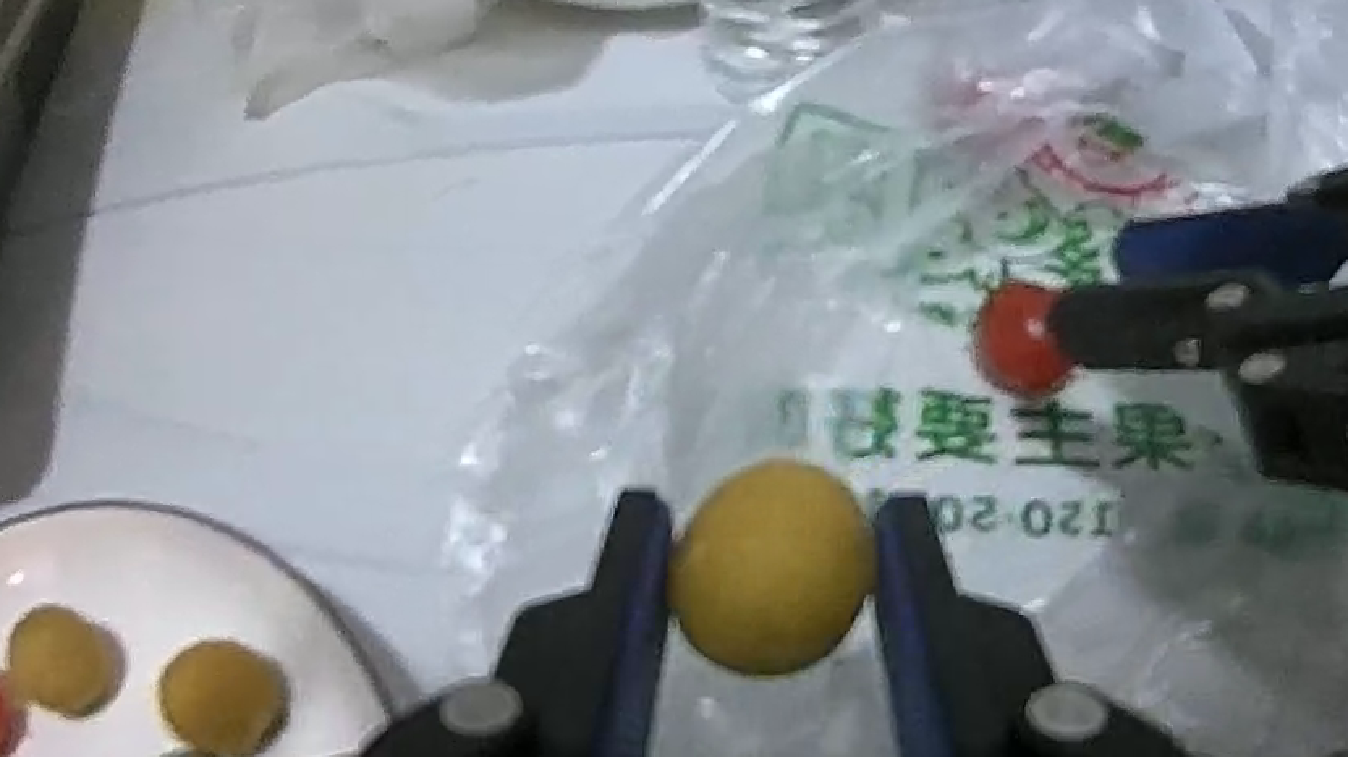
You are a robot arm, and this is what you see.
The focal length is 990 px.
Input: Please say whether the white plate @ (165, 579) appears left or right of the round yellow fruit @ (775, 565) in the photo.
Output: left
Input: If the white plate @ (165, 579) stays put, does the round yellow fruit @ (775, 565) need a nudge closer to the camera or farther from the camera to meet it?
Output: farther
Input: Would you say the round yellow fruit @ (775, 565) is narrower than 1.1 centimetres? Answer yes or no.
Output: no
